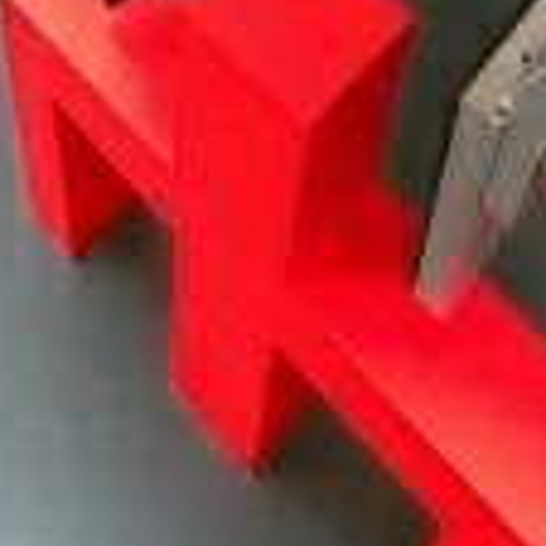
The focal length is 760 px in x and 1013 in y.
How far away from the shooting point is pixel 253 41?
0.13 metres

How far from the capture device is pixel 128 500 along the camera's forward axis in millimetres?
194

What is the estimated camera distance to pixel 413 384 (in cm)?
14.0

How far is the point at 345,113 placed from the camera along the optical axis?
130 mm

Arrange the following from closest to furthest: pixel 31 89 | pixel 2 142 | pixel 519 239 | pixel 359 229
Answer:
pixel 359 229 < pixel 31 89 < pixel 519 239 < pixel 2 142

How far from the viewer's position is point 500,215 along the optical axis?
0.13 meters

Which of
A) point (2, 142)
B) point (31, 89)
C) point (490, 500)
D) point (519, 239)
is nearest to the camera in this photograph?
point (490, 500)

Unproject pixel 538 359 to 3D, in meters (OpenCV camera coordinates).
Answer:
(0.050, 0.012, 0.145)

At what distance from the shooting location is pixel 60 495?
19.2 cm

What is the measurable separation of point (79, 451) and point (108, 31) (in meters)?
0.08

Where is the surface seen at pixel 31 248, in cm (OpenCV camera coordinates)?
(-7.3, -0.6, 22.4)

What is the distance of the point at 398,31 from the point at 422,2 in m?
0.10

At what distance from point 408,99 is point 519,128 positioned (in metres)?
0.11

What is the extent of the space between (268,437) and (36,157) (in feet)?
0.28

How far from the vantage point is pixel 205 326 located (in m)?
0.18

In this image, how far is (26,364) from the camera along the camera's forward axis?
20.6 centimetres

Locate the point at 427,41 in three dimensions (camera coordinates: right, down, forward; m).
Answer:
(0.045, -0.051, 0.222)

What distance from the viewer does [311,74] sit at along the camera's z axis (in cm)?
12.5

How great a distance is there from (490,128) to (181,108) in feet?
0.19

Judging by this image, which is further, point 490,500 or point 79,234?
point 79,234

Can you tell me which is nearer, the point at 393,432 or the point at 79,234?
the point at 393,432

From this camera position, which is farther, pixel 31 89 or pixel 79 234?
pixel 79 234

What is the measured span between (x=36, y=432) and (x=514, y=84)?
14.0 centimetres
